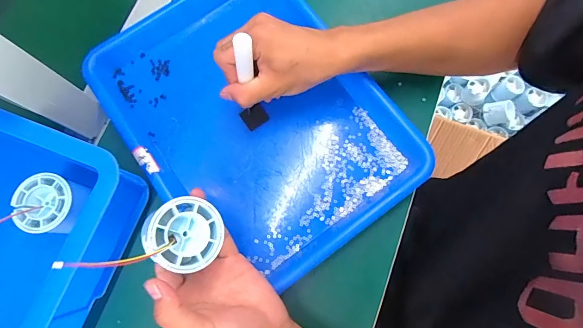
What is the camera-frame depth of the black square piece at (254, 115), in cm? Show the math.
Edges: (244, 123), (265, 109)
True span across the line of sight ≈ 2.8 cm
Span in pixels = √((265 - 244)² + (123 - 109)²) = 25 px
Focal length ≈ 340 px
Depth = focal length · true span / span in pixels = 340 · 2.8 / 25 = 38.1 cm
